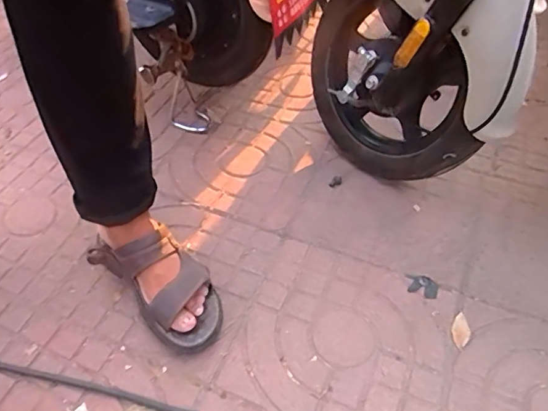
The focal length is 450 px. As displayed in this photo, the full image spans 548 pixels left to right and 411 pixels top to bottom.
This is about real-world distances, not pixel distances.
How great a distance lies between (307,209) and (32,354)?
0.517 metres

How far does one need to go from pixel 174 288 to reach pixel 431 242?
1.474ft

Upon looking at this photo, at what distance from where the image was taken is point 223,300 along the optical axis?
695mm

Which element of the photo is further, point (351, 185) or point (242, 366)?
point (351, 185)

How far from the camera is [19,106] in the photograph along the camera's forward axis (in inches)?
38.83

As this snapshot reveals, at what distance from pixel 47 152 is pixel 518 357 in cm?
92.3

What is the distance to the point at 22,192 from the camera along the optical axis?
834 mm

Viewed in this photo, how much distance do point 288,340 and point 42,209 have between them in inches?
20.18

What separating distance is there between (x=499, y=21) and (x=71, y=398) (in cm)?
77.4

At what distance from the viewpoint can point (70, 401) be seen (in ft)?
1.890

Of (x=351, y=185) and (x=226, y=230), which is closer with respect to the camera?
(x=226, y=230)

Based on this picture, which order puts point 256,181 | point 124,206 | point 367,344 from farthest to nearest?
point 256,181 > point 367,344 > point 124,206

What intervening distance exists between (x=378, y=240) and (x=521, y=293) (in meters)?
0.233

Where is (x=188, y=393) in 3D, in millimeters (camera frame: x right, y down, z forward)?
(-119, 260, 597)

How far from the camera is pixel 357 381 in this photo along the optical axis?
2.053 ft

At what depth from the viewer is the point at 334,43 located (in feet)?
2.800

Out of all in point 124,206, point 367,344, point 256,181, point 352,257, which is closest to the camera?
point 124,206

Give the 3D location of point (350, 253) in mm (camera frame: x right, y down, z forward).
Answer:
(127, 84, 772)

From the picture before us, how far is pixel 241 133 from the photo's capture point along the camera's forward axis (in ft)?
3.233

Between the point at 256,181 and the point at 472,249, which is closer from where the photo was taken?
the point at 472,249

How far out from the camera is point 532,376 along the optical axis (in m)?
0.647

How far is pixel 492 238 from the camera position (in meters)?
0.827

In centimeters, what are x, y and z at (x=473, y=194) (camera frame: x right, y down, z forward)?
(37.9, -1.8, 90.0)
